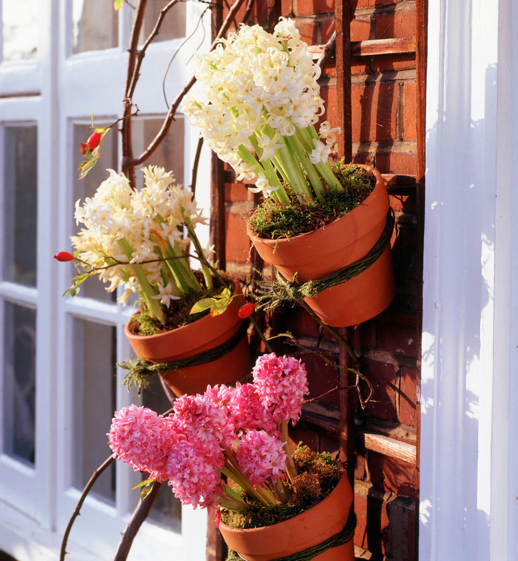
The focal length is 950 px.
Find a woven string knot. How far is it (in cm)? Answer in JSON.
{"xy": [312, 288], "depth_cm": 99.6}
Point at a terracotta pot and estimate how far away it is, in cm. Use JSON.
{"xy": [338, 256], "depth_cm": 98.5}
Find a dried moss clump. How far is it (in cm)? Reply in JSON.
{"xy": [313, 210], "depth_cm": 99.3}
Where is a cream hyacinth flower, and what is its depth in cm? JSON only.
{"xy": [264, 110], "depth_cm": 96.0}
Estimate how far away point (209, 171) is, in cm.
133.4
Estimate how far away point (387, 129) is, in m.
1.087
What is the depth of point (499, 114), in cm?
96.4
